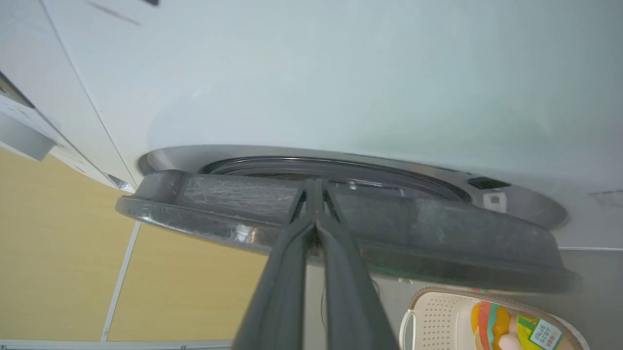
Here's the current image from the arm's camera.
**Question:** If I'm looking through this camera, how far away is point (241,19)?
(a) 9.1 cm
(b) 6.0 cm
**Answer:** b

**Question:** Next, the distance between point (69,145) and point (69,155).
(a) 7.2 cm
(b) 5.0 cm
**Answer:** a

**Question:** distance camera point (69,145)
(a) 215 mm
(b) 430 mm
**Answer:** a

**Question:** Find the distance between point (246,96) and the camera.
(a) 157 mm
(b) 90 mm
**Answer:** b

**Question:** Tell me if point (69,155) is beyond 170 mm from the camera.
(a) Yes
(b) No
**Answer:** a

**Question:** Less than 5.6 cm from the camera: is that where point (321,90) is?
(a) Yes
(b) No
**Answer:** b

